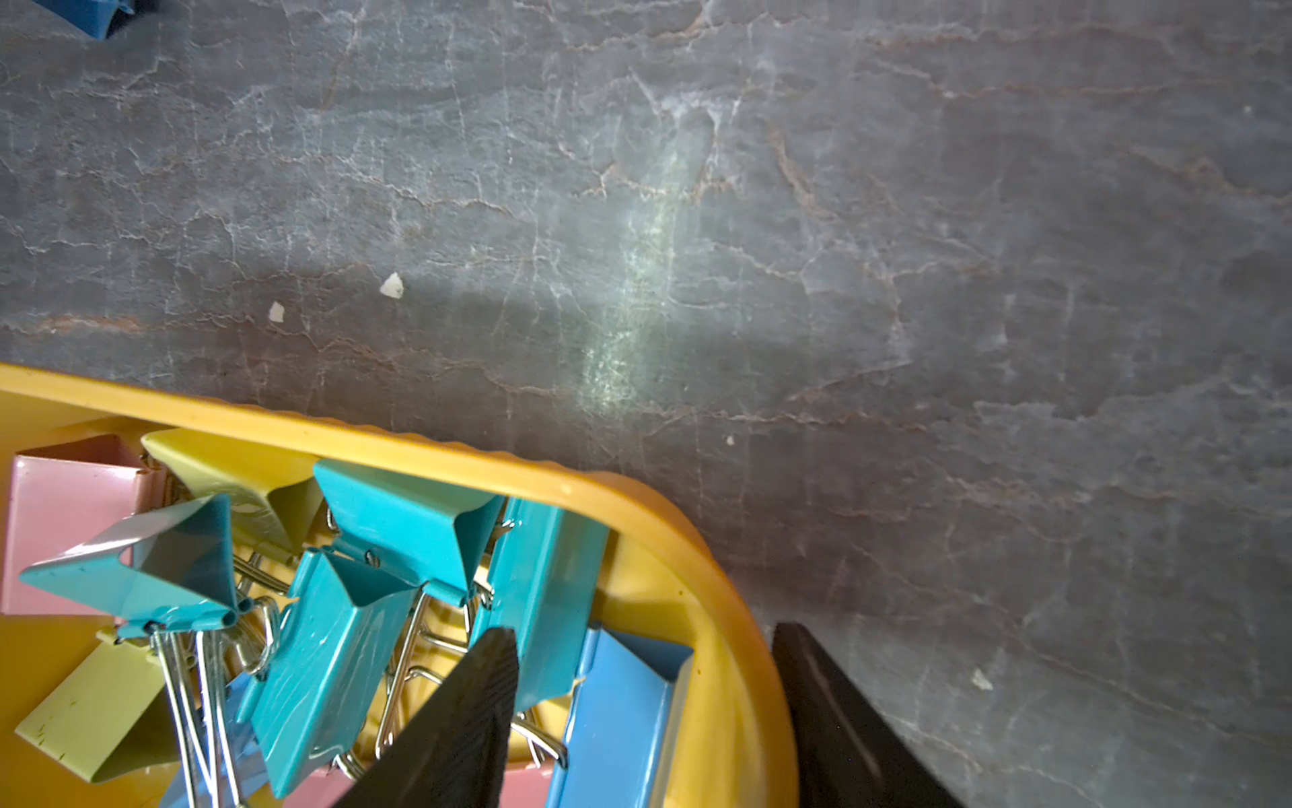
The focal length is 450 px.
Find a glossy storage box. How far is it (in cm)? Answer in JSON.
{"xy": [666, 596], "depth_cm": 14.0}
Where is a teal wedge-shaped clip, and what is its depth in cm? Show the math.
Pixel: (419, 526)
Edge pixels: (324, 497), (482, 553)
Apparent span = √((482 - 324)² + (553 - 497)²) = 168 px
True span ≈ 5.0 cm
Distance = focal length × true span / apparent span = 450 × 5.0 / 168 = 13.4 cm
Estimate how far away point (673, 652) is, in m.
0.132
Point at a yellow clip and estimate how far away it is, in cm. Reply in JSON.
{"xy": [262, 475], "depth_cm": 14.0}
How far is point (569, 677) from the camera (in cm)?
13.1
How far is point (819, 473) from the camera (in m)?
0.141
